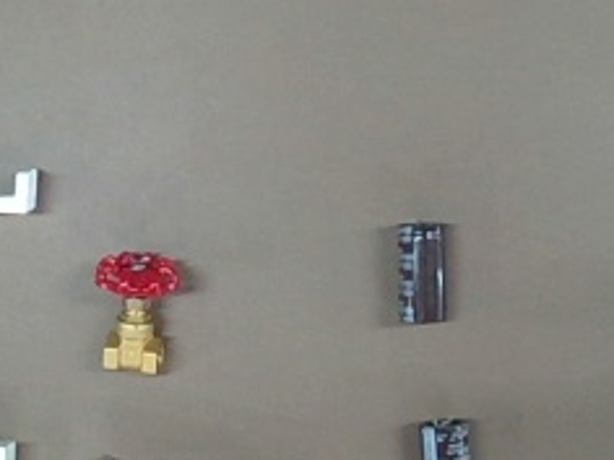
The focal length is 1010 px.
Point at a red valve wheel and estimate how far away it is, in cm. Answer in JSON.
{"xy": [141, 276], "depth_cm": 61.2}
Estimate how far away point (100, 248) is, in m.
0.644
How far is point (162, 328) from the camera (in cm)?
64.7
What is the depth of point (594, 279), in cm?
64.0
